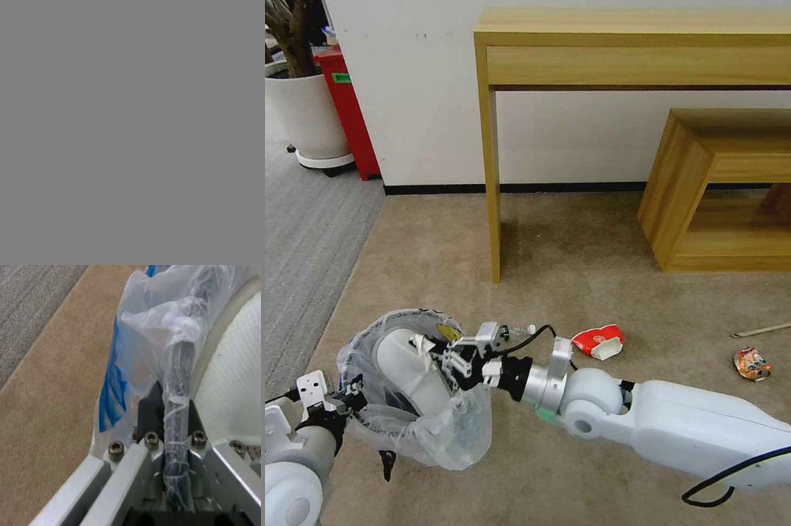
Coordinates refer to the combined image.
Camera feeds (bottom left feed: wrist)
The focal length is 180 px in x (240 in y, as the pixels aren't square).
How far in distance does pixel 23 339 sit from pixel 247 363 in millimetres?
539

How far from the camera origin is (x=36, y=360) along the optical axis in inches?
18.92

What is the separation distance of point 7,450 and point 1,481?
0.046 metres

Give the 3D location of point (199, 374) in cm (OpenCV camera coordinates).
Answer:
(5.6, -1.2, 13.7)

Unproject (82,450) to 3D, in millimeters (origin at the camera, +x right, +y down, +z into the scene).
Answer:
(-105, 93, 409)

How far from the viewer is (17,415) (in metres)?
0.421

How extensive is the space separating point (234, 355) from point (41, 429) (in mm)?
406

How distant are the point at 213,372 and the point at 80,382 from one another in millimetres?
387

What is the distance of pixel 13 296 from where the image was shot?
1.829 feet

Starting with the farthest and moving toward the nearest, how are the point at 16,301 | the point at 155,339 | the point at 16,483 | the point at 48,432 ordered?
the point at 16,301 → the point at 48,432 → the point at 16,483 → the point at 155,339

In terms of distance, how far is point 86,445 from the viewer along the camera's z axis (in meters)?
0.415

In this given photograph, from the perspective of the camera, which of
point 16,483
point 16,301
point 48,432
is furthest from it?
point 16,301

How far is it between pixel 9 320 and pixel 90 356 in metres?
0.235

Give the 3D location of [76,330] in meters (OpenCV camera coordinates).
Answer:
(-0.157, -0.143, 0.537)

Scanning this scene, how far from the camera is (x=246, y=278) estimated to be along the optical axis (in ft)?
0.380

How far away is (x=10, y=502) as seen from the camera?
1.170ft

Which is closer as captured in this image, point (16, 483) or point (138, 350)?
point (138, 350)

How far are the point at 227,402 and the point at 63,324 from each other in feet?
1.656

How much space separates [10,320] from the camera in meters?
0.523

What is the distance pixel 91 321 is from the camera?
55.8 cm

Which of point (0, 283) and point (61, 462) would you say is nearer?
point (61, 462)

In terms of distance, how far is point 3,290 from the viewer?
56.2cm

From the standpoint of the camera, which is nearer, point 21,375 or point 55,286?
point 21,375
